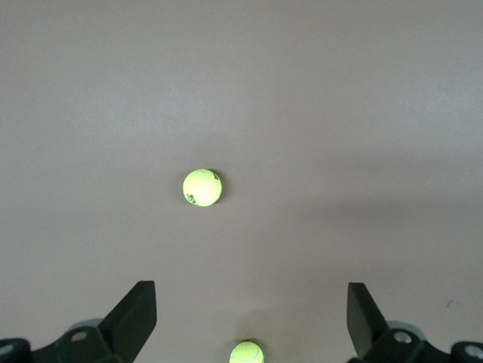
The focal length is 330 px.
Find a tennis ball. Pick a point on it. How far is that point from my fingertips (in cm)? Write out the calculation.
Where the fingertips would meet: pixel (251, 301), depth ~ 16.4 cm
Tennis ball: pixel (247, 359), depth ~ 62.3 cm
Forward = object depth - fingertip depth = 62.3 - 16.4 = 45.9 cm
Right of the fingertips ~ -3.6 cm
Down from the fingertips ~ 28.6 cm
Distance = sqrt(forward**2 + right**2 + down**2) = sqrt(45.9**2 + (-3.6)**2 + 28.6**2) = 54.2 cm
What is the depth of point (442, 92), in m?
0.600
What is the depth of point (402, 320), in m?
0.664
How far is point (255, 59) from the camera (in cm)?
59.3
